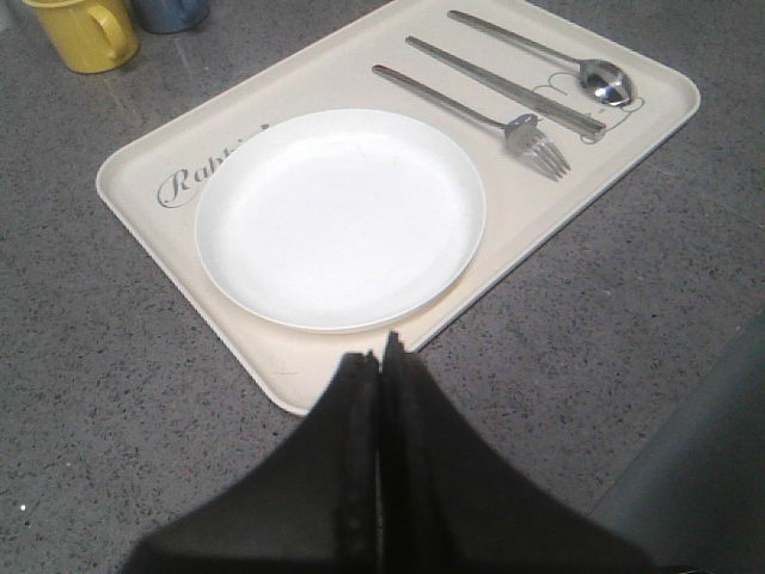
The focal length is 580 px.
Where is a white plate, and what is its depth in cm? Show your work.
Position in the image: (341, 218)
Edge pixels: (196, 220), (483, 220)
Size in the image = 483 - 196 = 287 px
Actual size ≈ 18.0 cm
Distance from the camera = focal length · actual size / size in the image = 580 · 18.0 / 287 = 36.4 cm
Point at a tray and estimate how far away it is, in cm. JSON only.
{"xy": [152, 179], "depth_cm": 42.2}
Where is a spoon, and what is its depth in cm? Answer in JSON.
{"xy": [604, 80], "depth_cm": 44.5}
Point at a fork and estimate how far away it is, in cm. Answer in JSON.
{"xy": [527, 142], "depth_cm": 41.1}
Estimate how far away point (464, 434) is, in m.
0.086
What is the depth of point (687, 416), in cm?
29.8
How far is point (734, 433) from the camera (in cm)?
29.2
